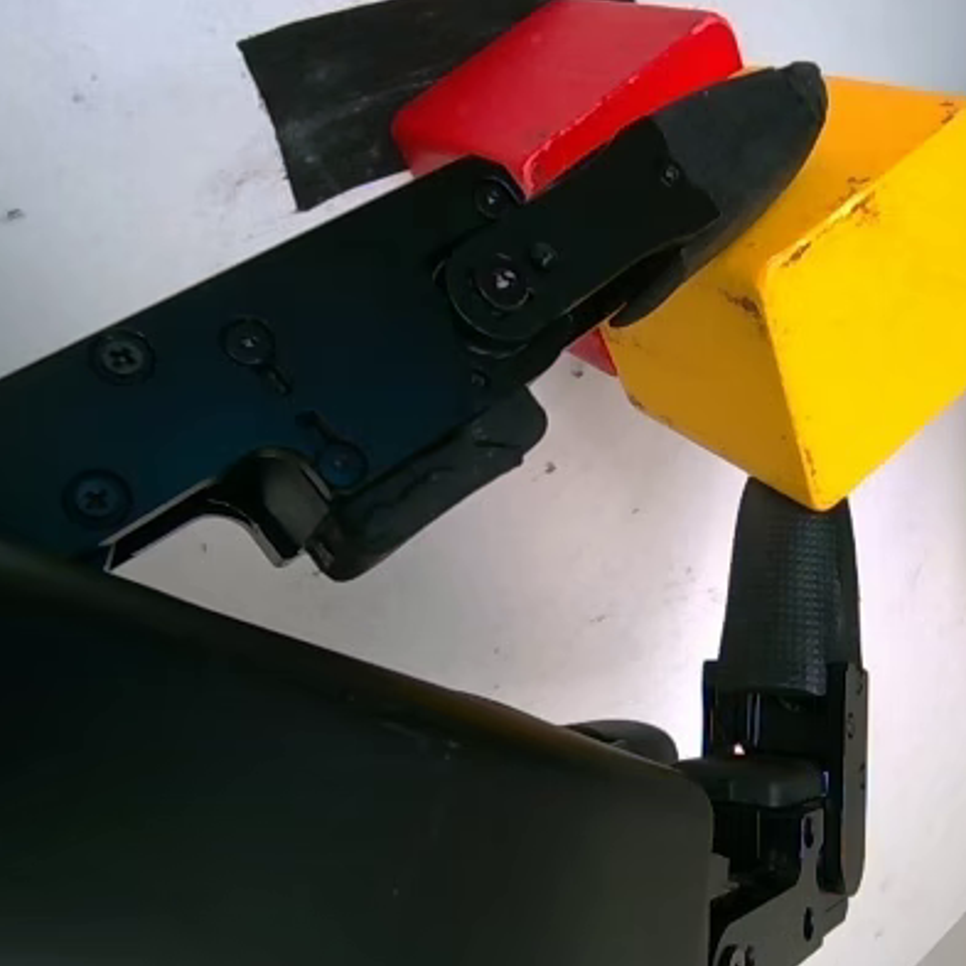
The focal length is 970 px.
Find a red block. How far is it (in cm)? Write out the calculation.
Pixel: (561, 74)
Endpoints: (418, 173), (690, 9)
Apparent span = √((690 − 418)² + (173 − 9)²) = 318 px
True span ≈ 5.7 cm
Distance = focal length × true span / apparent span = 970 × 5.7 / 318 = 17.4 cm
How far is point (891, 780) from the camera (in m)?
0.469
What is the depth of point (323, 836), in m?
0.063
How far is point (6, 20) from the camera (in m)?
0.139
